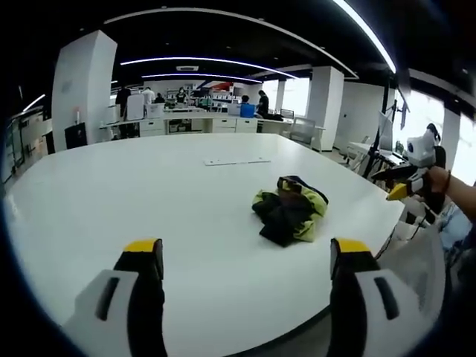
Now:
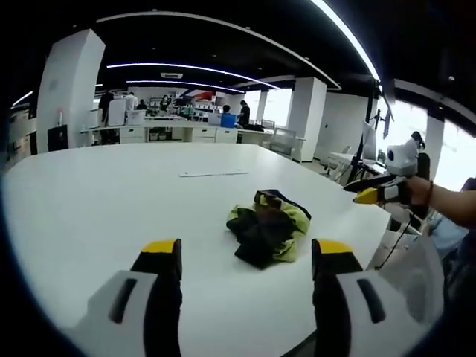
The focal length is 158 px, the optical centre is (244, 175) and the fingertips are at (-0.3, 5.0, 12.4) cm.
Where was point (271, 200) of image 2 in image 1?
[292, 185]
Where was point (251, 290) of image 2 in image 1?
[273, 265]
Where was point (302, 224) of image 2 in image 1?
[320, 208]
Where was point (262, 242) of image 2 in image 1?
[284, 222]
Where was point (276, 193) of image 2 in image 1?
[297, 179]
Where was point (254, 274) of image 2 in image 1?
[277, 252]
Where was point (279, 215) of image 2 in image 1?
[300, 199]
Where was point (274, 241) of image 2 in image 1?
[294, 221]
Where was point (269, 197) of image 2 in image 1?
[290, 182]
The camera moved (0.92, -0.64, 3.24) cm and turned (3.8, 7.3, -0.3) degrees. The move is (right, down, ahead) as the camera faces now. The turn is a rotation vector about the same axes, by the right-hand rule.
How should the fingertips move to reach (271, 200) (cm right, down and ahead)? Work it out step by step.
In image 1: (292, 185)
Lens distortion: small
Corrected for the turn = (292, 185) rotated by (-3.8, -7.3, 0.3) degrees = (271, 195)
Parallax in y = 195 - 200 = -5 px, too small to triangulate
Estimated depth ≈ 33.1 cm
Right of the camera ≈ 5.8 cm
Down from the camera ≈ 5.3 cm
From the fingertips = (right, down, depth) - fingertips = (5.8, 5.3, 33.1) - (-0.3, 5.0, 12.4) = (6.1, 0.3, 20.7) cm
Would closing now pinch that exact spot? no
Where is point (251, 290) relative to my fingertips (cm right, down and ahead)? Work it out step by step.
In image 1: (273, 265)
Lens distortion: too large to triangulate
Estimated depth ≈ 19.4 cm
Right of the camera ≈ 0.9 cm
Down from the camera ≈ 17.6 cm
From the fingertips = (right, down, depth) - fingertips = (0.9, 17.6, 19.4) - (-0.3, 5.0, 12.4) = (1.2, 12.6, 7.0) cm
Would closing now pinch that exact spot? no
